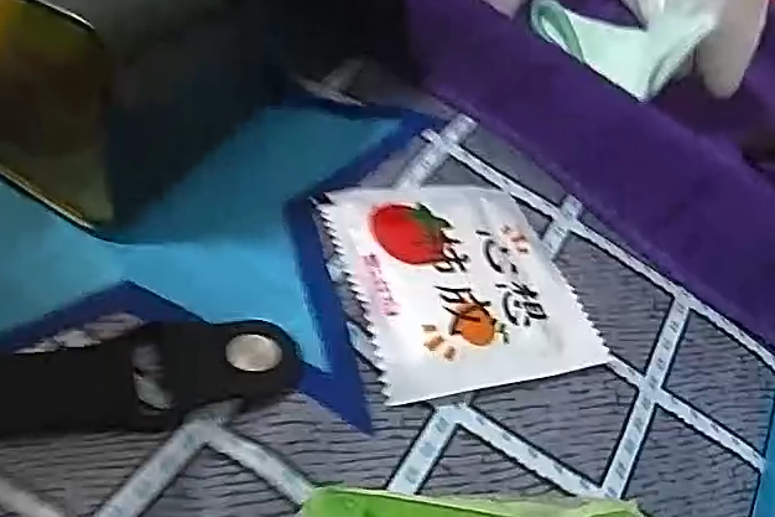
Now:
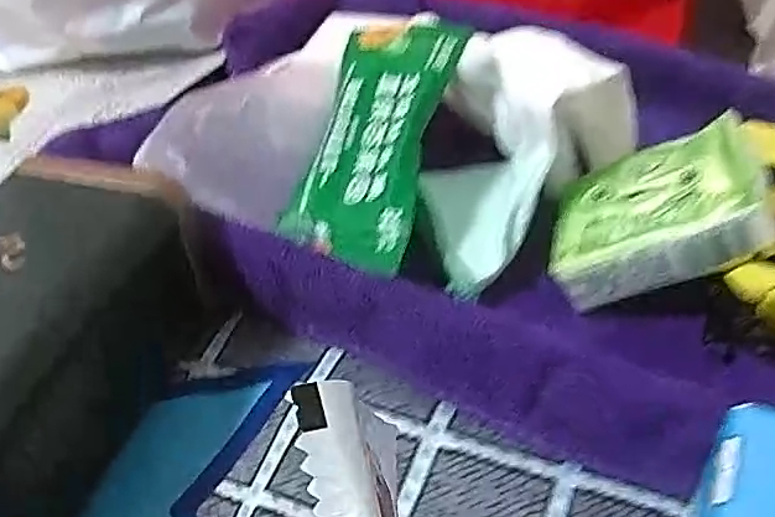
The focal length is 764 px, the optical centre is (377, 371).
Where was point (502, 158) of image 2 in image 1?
[637, 23]
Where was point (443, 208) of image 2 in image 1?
[581, 40]
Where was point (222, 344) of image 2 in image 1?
[346, 77]
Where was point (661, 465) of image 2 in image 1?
[773, 312]
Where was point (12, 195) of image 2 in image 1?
out of view
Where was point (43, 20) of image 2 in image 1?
out of view
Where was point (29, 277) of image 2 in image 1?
out of view
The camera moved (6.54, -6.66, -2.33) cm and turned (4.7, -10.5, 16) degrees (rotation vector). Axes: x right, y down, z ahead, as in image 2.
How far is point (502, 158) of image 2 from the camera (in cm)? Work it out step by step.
In image 1: (637, 23)
Lens distortion: too large to triangulate
Depth ≈ 30.5 cm
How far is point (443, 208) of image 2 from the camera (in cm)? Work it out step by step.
In image 1: (581, 40)
Lens distortion: too large to triangulate
Depth ≈ 28.7 cm
